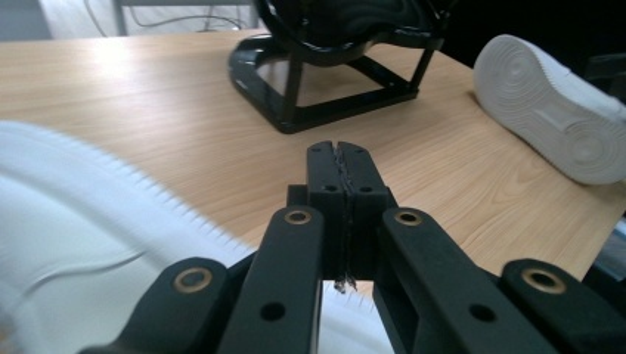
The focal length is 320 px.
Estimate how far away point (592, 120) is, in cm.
39.6
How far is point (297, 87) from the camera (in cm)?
34.2
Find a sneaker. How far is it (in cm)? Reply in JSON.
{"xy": [547, 105], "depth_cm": 43.8}
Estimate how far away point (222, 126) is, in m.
0.36
